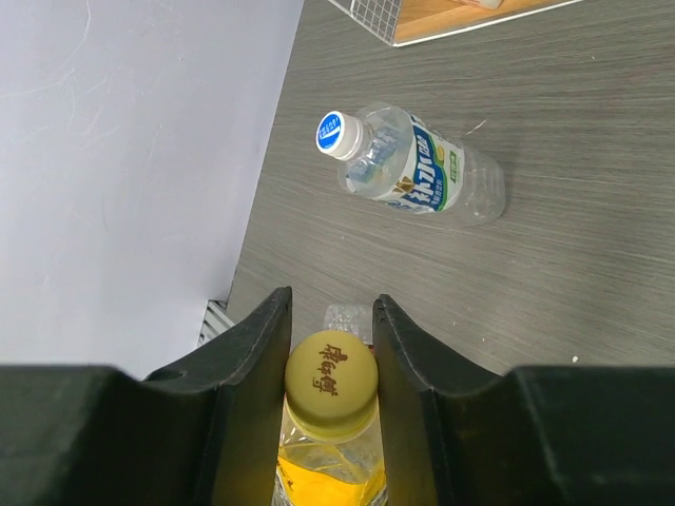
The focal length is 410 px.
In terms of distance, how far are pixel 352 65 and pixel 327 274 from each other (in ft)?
0.987

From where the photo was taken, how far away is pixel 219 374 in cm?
7.5

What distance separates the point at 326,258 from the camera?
0.579m

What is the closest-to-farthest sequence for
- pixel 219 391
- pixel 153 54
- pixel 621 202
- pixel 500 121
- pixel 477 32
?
pixel 219 391
pixel 621 202
pixel 500 121
pixel 477 32
pixel 153 54

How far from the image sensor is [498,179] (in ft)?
1.234

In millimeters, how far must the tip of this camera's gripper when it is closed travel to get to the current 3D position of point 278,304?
28

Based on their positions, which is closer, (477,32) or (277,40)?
(477,32)

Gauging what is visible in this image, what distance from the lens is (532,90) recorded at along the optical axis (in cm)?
38.3

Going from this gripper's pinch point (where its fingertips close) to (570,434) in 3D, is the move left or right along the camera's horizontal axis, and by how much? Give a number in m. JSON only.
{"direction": "right", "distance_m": 0.020}

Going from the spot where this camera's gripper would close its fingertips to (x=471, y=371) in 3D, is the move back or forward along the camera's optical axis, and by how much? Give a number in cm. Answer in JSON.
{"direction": "back", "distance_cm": 7.1}

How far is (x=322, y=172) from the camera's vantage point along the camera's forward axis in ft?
2.007

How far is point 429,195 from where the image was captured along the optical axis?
322mm

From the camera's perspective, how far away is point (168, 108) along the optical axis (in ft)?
2.268

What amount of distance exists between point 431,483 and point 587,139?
363mm

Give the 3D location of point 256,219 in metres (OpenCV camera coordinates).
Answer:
(-0.147, -0.059, 0.741)

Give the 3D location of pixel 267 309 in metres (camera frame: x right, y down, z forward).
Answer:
(-0.021, 0.017, 0.122)

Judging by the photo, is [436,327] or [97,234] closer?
[436,327]

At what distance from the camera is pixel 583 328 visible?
32.6cm

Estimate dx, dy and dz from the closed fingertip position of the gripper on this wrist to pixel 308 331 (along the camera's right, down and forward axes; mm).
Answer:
(-40, 94, 436)

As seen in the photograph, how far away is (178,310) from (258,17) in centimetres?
56.6

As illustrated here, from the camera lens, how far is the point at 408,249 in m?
0.471

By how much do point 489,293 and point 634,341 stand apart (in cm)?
12.0

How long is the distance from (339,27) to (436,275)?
1.396ft

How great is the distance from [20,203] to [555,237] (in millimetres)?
709

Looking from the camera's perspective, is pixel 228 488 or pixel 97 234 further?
pixel 97 234

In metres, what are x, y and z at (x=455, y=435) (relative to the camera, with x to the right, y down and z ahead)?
(0.015, 0.024, 0.053)

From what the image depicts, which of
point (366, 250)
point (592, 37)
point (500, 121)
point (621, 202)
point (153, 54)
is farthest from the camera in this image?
point (153, 54)
